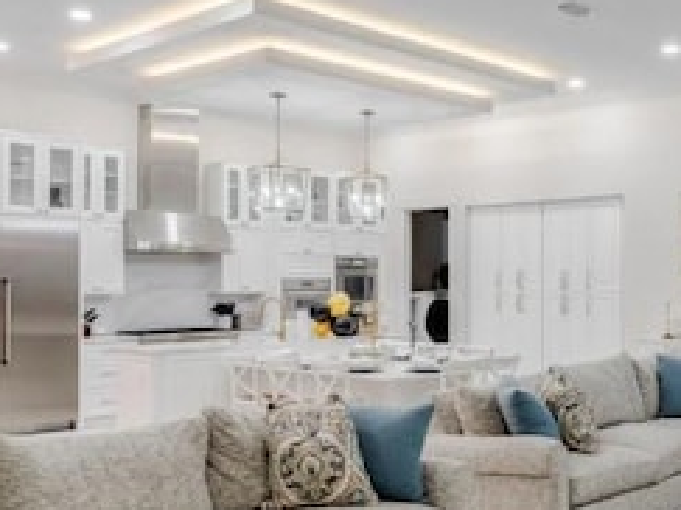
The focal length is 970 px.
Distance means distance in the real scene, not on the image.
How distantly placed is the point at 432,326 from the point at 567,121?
2.68 meters

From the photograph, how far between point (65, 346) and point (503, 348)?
4112 millimetres

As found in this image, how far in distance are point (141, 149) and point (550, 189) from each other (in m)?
3.77

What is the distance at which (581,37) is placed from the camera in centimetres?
673

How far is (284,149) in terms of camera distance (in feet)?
33.0

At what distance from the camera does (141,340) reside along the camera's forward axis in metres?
8.35

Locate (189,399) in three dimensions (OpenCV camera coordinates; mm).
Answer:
(-1210, 1196, 8259)

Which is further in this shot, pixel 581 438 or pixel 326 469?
pixel 581 438

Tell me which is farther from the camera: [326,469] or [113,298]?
[113,298]

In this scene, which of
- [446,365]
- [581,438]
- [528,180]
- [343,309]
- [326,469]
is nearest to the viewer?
[326,469]

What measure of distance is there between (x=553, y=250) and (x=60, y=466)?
6.69m

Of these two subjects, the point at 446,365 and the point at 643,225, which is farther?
the point at 643,225

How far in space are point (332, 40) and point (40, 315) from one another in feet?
10.5

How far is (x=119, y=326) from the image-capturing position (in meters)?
8.84

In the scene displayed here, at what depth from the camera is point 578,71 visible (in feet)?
25.3

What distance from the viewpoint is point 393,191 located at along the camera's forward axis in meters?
10.6

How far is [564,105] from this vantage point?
29.5ft

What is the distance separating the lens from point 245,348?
877cm

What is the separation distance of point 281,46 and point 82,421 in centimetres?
348

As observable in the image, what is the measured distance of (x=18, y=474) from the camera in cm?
316

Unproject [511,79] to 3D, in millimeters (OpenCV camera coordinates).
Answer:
(1398, -1421, 7742)

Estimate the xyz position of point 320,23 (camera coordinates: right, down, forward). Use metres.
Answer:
(-0.10, -1.50, 6.39)

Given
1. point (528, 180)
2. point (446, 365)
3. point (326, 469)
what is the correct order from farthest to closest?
point (528, 180) → point (446, 365) → point (326, 469)
